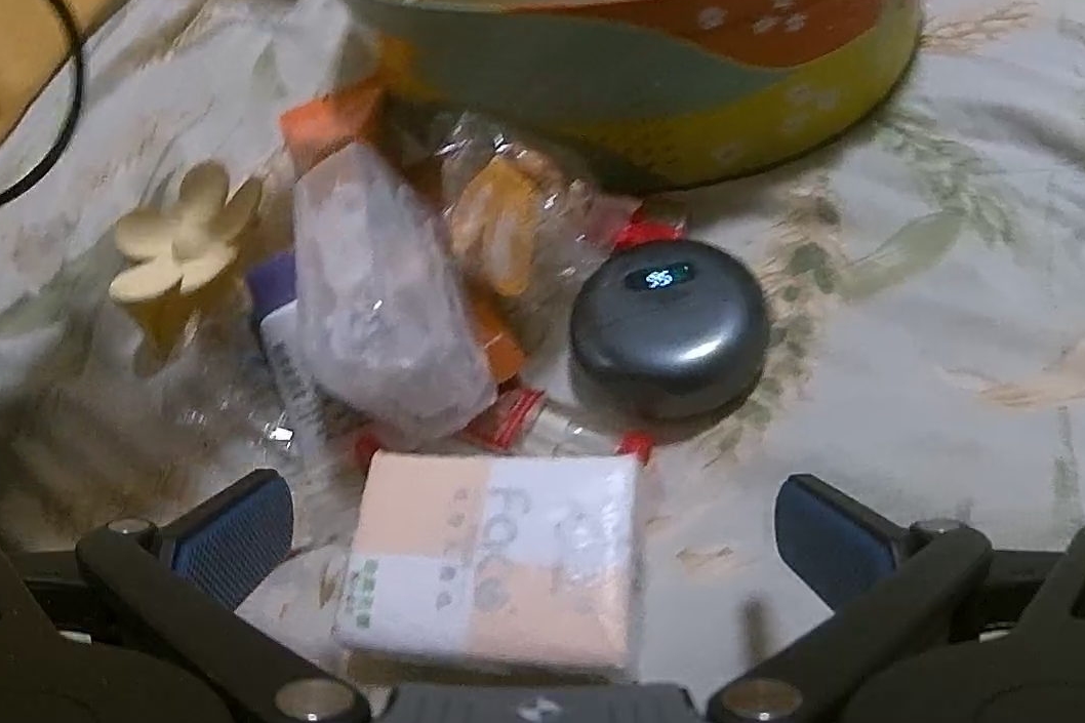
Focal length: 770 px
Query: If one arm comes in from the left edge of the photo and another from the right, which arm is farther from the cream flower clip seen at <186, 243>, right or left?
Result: Right.
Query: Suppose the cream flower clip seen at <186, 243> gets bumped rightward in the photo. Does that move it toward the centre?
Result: Yes.
